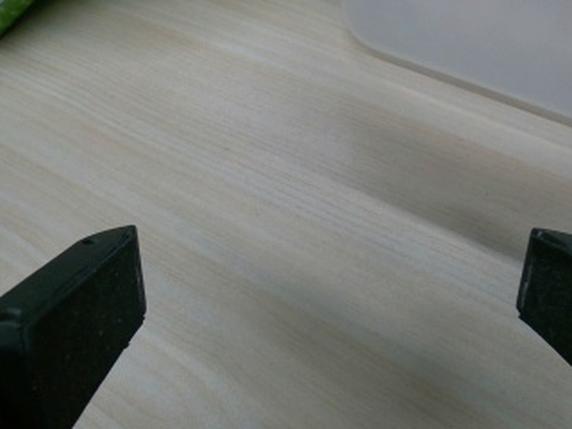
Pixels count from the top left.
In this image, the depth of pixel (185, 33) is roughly 17.6 centimetres.
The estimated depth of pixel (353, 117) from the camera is 14.9 centimetres.
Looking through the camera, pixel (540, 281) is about 8.2 centimetres away.
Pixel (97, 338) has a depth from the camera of 7.3 centimetres.
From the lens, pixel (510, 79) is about 14.0 centimetres away.
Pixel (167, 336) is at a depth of 13.6 centimetres.
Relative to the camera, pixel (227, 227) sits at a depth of 14.4 centimetres.
